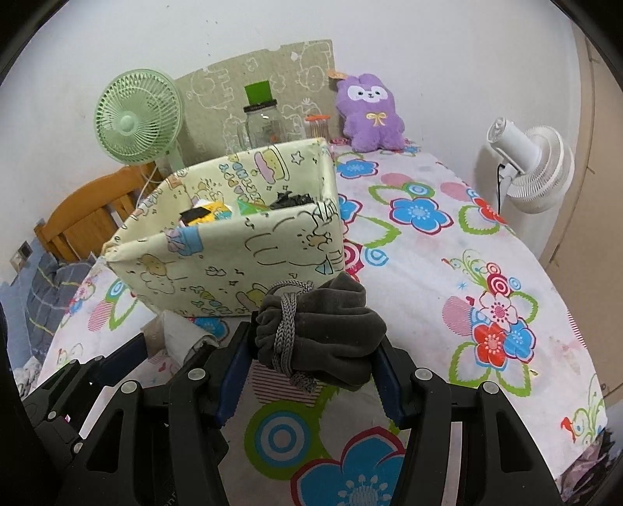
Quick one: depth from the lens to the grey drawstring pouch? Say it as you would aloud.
four inches

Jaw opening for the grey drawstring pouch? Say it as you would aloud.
two inches

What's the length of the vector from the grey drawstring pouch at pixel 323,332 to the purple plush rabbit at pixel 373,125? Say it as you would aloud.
eighteen inches

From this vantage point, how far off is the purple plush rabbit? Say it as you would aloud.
sixteen inches

